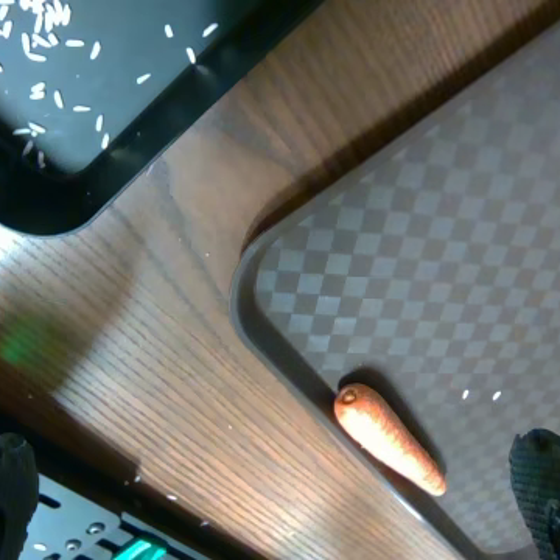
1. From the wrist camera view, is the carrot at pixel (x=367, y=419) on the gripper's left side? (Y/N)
N
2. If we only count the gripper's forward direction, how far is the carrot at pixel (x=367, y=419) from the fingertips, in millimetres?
150 millimetres
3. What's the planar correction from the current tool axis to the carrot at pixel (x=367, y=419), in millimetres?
56 millimetres right, then 122 millimetres down
